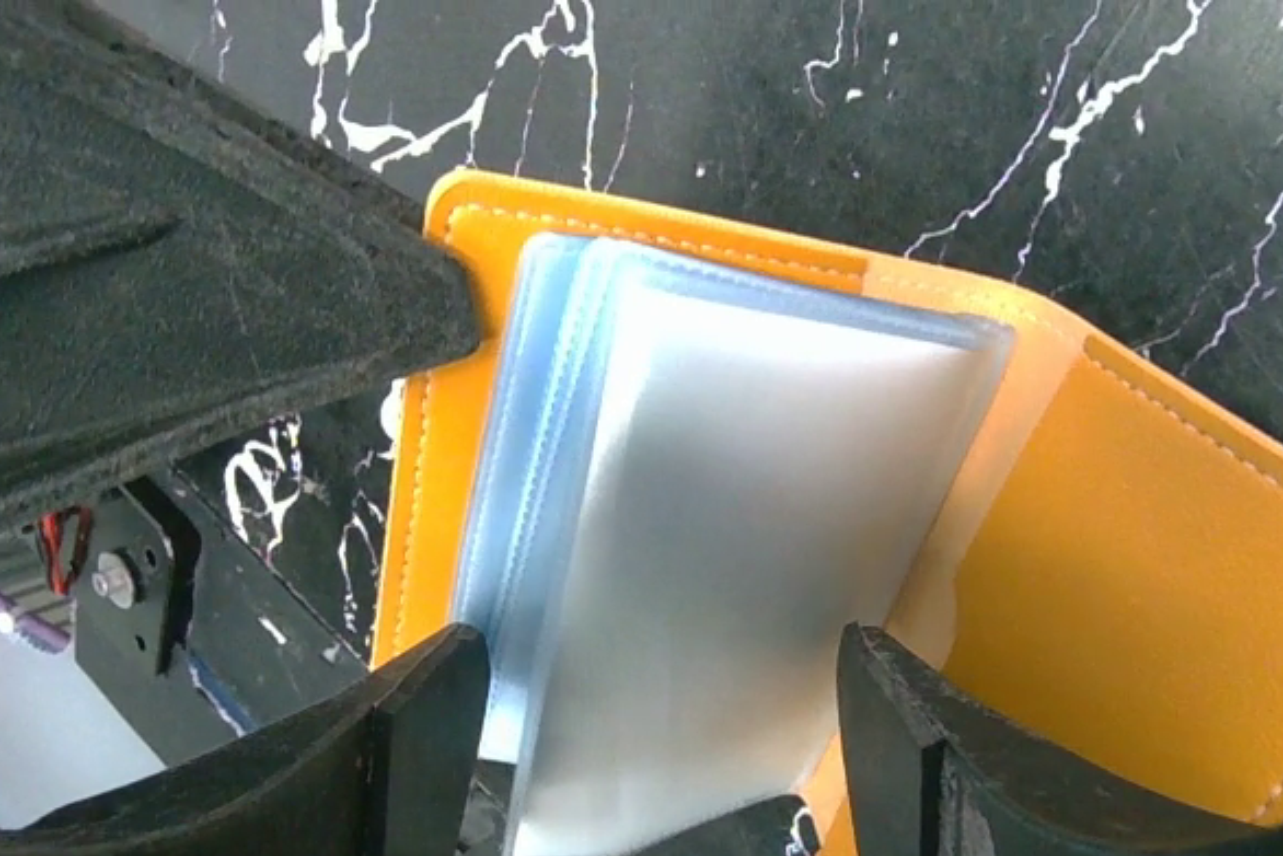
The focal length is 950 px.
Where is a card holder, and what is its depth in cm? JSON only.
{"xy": [738, 414], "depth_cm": 12.4}
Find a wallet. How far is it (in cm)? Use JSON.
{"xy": [1163, 592], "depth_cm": 11.7}
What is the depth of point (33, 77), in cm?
8.3
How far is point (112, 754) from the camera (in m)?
0.38
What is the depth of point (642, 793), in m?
0.15
